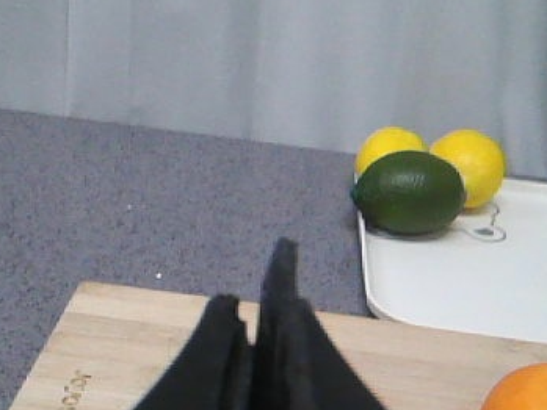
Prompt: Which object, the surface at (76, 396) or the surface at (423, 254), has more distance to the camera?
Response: surface at (423, 254)

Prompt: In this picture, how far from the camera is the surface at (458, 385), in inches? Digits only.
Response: 16.7

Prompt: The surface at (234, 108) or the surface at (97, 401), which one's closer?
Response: surface at (97, 401)

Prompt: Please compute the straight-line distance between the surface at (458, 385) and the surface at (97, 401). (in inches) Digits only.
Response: 7.5

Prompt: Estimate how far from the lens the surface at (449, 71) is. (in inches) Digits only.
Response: 28.8

